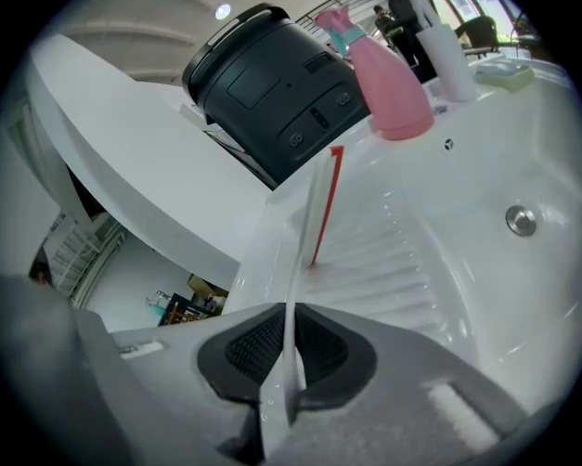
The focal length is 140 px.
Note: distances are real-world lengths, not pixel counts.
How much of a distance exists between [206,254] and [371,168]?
0.30 metres

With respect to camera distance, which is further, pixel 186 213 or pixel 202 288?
pixel 202 288

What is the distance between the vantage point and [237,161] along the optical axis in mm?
326

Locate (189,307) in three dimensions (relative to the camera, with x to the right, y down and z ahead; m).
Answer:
(-0.820, 0.608, 0.915)

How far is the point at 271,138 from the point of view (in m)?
0.45

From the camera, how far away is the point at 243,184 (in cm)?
31.3

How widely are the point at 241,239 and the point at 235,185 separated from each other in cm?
13.1

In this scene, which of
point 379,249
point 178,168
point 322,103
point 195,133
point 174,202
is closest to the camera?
point 379,249

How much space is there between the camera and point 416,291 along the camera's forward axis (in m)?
0.07

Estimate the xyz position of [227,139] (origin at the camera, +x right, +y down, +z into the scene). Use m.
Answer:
(-0.417, -0.616, 0.778)

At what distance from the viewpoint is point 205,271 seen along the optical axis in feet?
0.96

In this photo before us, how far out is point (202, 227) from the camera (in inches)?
8.04

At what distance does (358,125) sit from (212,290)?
129.5 cm

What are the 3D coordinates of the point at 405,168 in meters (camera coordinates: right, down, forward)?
(0.125, -0.071, 0.120)

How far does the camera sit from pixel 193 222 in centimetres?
19.5

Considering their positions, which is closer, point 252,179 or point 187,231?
point 187,231

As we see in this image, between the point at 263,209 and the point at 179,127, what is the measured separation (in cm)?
28.5

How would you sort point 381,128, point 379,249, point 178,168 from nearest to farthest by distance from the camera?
point 379,249, point 381,128, point 178,168

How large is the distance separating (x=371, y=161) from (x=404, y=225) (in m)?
0.12

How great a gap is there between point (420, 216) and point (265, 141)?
52.5cm

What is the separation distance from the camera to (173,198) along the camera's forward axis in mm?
181

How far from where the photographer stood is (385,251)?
0.10 metres

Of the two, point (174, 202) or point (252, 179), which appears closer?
point (174, 202)
